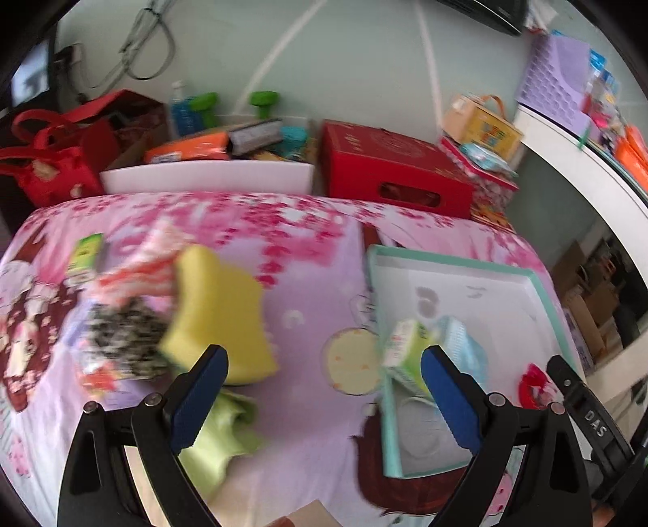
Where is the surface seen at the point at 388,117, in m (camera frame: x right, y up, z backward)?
(0.178, 0.441, -0.562)

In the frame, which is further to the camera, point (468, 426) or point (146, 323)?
point (146, 323)

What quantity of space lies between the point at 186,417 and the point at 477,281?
354 millimetres

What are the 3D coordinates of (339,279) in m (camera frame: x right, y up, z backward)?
(0.018, -0.001, -0.273)

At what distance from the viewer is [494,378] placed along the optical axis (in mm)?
211

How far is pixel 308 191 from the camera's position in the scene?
0.392 metres

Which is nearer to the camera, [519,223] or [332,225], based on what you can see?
[332,225]

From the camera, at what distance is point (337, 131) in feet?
1.591

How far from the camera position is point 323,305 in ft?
0.816

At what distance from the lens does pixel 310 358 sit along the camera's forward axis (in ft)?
0.687

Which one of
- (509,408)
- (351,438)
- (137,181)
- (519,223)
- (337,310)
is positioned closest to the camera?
(509,408)

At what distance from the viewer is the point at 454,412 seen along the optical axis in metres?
0.071

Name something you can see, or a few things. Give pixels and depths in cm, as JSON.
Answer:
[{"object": "tray", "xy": [466, 266], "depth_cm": 29.2}]

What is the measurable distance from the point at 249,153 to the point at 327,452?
43.6cm

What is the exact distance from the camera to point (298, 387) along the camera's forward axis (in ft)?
0.626

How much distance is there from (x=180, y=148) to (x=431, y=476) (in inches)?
22.18

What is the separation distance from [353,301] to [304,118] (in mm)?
541

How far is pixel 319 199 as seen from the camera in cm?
36.6
